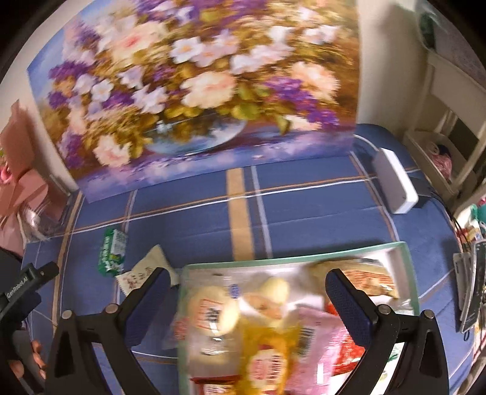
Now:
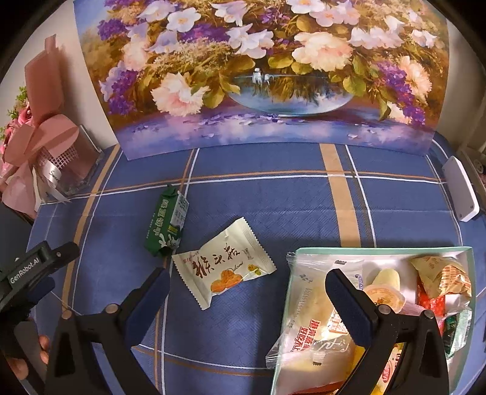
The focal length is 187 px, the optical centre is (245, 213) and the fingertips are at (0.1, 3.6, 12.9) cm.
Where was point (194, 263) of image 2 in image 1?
[128, 280]
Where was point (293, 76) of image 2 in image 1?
[188, 119]
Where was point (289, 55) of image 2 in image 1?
[180, 103]
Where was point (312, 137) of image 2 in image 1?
[220, 166]
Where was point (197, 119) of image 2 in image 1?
[129, 167]
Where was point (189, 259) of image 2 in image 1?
[126, 277]
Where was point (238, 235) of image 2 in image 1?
[154, 258]
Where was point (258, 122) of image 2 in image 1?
[172, 163]
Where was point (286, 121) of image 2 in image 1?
[194, 157]
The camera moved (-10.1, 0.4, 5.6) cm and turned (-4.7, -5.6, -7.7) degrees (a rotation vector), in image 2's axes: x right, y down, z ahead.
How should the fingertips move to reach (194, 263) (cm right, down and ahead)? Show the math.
Match in image 1: (128, 280)
Lens distortion: too large to triangulate
Depth ≈ 17.7 cm
Right of the camera ≈ -5.1 cm
Down from the camera ≈ 5.0 cm
From the fingertips = (right, down, depth) - fingertips = (-5.1, 5.0, 17.7) - (0.1, 3.6, 12.9) = (-5.2, 1.4, 4.8) cm
Would closing now pinch that exact spot? no
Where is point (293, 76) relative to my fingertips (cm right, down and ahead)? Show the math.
Match in image 1: (188, 119)
Lens distortion: too large to triangulate
Depth ≈ 18.1 cm
Right of the camera ≈ 6.0 cm
Down from the camera ≈ -17.1 cm
From the fingertips = (right, down, depth) - fingertips = (6.0, -17.1, 18.1) - (0.1, 3.6, 12.9) = (5.9, -20.7, 5.2) cm
Would closing now pinch that exact spot? no
